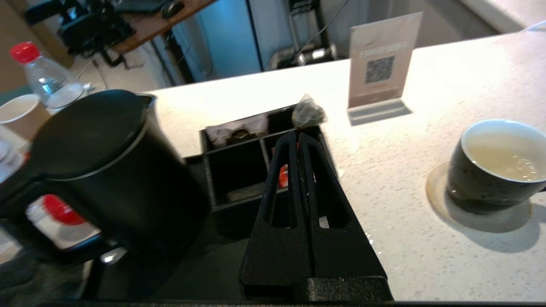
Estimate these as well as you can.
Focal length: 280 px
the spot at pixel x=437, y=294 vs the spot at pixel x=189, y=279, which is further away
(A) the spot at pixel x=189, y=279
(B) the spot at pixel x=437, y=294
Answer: A
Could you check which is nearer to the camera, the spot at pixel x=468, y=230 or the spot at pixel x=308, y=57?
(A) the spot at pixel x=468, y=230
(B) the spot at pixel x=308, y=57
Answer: A
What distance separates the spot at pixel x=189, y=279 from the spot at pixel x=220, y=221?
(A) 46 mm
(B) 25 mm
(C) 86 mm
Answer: C
